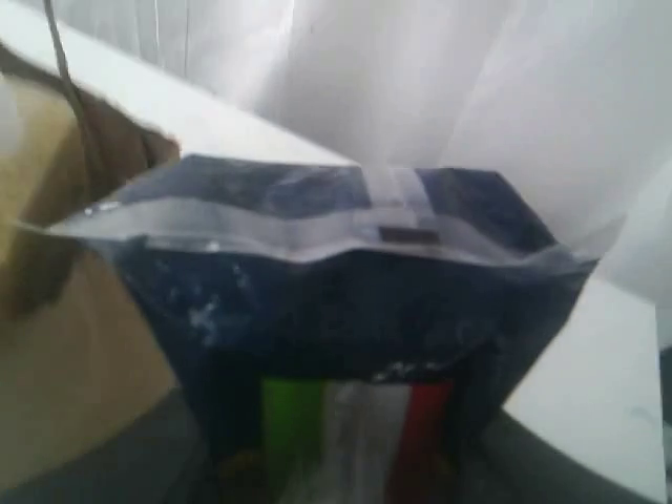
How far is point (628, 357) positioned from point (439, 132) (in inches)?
13.86

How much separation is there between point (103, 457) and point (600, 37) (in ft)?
1.99

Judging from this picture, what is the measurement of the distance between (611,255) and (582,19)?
32.4cm

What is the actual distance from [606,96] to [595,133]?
0.156 ft

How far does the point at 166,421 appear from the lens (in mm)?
75

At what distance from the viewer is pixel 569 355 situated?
1.933 ft

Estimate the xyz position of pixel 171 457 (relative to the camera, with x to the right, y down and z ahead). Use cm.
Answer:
(-2.0, 2.9, 6.6)

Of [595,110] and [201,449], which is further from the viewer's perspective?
[595,110]

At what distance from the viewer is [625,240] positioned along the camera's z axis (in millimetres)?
682

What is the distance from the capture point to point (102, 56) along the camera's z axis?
0.73 meters

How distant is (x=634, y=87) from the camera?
0.56m

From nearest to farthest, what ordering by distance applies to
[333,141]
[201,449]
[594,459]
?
[201,449], [594,459], [333,141]

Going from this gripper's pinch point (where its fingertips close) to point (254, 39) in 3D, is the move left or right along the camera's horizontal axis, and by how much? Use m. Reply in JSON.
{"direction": "left", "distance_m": 0.108}

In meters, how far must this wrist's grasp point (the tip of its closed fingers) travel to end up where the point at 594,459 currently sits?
0.51

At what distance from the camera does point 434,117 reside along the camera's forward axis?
67.3 cm

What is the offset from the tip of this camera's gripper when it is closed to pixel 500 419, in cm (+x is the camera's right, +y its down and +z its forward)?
(2.7, -0.2, -3.8)

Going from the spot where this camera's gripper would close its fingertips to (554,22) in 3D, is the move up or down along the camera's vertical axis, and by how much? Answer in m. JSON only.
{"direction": "up", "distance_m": 0.249}

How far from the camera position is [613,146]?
60.9 cm

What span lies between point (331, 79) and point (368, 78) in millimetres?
53

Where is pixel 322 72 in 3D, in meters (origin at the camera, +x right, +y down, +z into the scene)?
(-0.016, -0.209, 0.695)

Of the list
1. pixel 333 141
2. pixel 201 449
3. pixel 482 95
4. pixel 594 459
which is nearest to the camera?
pixel 201 449

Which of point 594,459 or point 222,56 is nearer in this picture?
point 594,459

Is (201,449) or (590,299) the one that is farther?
(590,299)

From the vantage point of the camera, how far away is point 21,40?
70.9 centimetres

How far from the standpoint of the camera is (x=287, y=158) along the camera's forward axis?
683 mm

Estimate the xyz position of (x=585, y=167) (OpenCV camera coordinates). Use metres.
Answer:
(0.307, -0.075, 0.638)
